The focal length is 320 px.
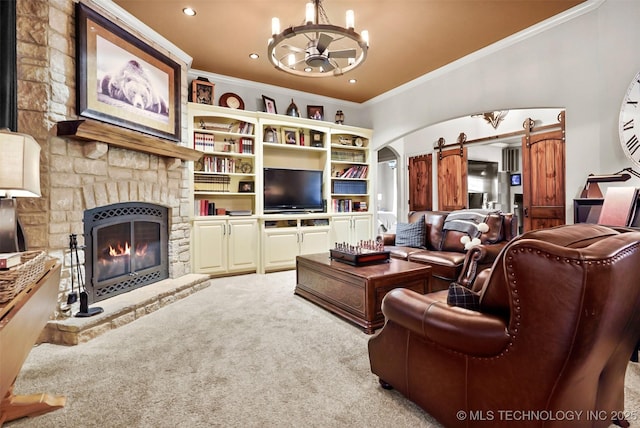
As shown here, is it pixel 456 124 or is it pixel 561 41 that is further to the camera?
pixel 456 124

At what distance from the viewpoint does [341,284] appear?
2924mm

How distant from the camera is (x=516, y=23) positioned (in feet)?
11.1

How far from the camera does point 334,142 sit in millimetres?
5918

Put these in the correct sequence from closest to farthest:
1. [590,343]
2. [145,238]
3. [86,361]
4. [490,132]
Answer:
[590,343], [86,361], [145,238], [490,132]

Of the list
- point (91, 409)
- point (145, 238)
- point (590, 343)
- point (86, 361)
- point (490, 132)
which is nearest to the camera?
point (590, 343)

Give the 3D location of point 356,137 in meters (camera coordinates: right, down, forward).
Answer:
(0.69, -1.45, 6.04)

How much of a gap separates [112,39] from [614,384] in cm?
439

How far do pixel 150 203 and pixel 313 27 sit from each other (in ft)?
8.50

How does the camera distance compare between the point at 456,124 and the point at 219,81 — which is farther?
the point at 456,124

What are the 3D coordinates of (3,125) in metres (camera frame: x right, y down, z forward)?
(-2.15, -0.60, 2.17)

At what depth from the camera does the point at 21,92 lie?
93.5 inches

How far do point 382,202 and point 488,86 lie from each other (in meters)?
5.29

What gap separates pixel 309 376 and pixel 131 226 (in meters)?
2.60

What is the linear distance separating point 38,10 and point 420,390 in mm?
3654

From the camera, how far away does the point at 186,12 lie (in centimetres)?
315

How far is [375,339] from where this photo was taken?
1774 mm

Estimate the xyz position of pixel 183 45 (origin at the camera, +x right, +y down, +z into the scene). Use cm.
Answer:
(-163, -202, 382)

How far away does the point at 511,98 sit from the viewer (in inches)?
148

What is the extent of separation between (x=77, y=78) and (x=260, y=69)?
2336 mm

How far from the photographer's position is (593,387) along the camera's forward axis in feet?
4.06

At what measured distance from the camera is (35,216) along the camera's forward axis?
2457mm

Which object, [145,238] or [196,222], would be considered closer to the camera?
[145,238]
